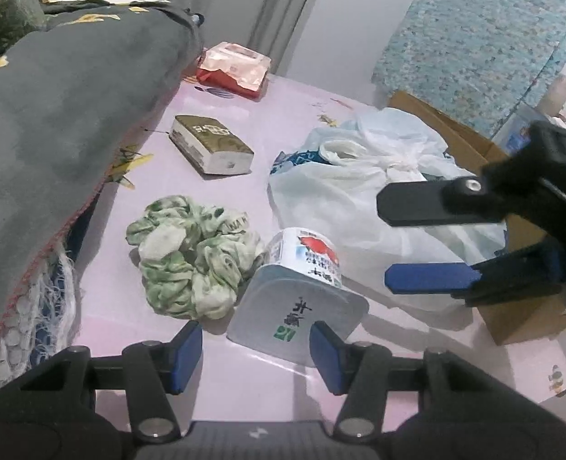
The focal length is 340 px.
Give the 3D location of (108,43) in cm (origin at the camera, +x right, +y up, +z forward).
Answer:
(-16.4, 18.5, 25.9)

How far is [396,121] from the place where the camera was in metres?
0.30

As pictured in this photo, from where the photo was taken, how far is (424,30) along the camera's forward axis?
1.58 metres

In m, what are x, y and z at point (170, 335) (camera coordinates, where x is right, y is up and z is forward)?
(-0.056, -0.053, 0.156)

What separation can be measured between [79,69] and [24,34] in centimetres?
25.1

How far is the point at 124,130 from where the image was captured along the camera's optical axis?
232mm

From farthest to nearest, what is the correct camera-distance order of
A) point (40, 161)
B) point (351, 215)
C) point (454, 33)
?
point (454, 33) → point (351, 215) → point (40, 161)

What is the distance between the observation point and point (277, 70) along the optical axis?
7.269ft

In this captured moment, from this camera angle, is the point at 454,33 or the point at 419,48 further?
the point at 419,48

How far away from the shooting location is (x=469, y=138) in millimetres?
546

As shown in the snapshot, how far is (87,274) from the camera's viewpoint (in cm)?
16.0

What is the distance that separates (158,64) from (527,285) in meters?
0.40

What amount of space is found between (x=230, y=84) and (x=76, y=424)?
1.673 feet

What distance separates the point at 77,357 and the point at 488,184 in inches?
5.88

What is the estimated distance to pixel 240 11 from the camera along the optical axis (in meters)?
1.97

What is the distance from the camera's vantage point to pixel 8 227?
0.354 feet

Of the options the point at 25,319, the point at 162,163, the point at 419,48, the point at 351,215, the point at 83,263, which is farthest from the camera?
the point at 419,48

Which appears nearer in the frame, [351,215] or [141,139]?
[351,215]

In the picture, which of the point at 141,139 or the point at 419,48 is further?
the point at 419,48

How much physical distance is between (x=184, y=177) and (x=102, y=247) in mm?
107

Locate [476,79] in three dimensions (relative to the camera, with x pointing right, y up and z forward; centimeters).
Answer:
(87.8, 67.8, 122.5)

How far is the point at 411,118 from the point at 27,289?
1.159 ft

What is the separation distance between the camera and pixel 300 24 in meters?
1.94
